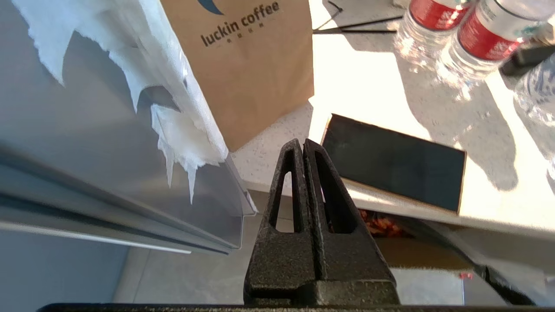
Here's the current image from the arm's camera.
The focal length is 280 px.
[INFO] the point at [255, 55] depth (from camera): 25 centimeters.
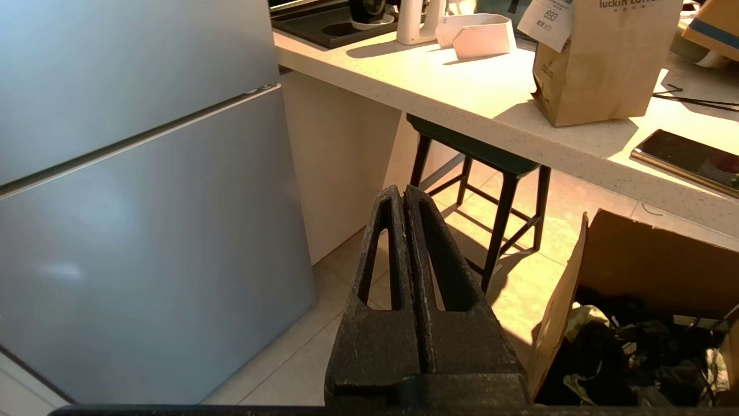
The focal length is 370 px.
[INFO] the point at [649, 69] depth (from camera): 46 centimeters.
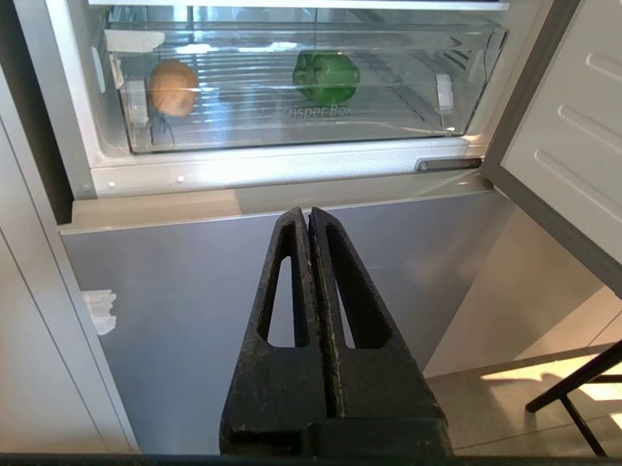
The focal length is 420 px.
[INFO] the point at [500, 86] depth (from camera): 57 centimeters.
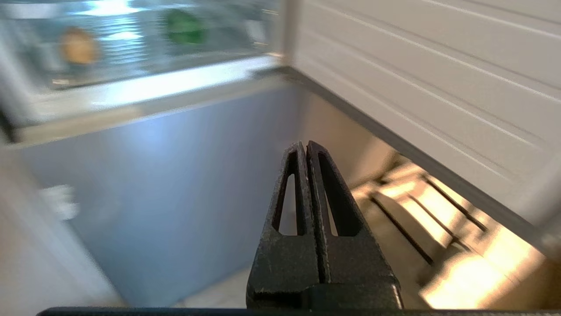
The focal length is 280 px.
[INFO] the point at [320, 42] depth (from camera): 49 centimeters.
